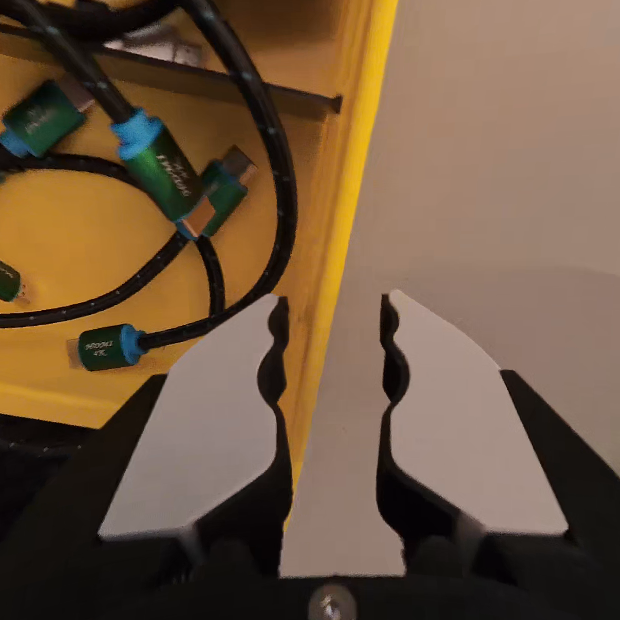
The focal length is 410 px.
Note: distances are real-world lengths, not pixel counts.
Tell me the distance between point (412,72) and point (44,329).
22.2 centimetres
What's the camera's distance to point (412,72)?
18.0 centimetres
Work out how far point (181,536) is from the camera's viewpoint.
6.3 centimetres
Point (99,521) and point (570,408): which of them is farther from the lens?
Point (570,408)
Report the point-to-point distance between point (99,521) and point (570,408).
25.0 centimetres
What distance is point (581,43) from the camera at?
17.0 centimetres
For this image, is point (547,533) less than 2.8 centimetres away from the camera?
No
